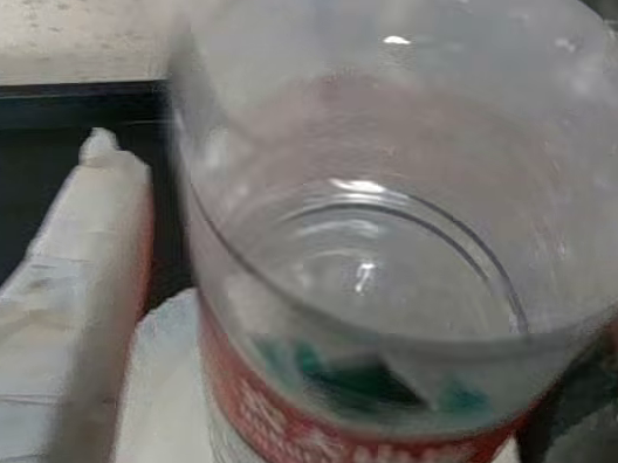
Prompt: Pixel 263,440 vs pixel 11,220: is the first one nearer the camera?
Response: Yes

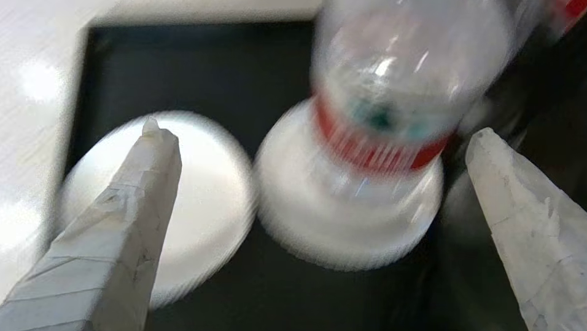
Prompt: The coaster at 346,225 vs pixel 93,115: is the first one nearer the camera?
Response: Yes

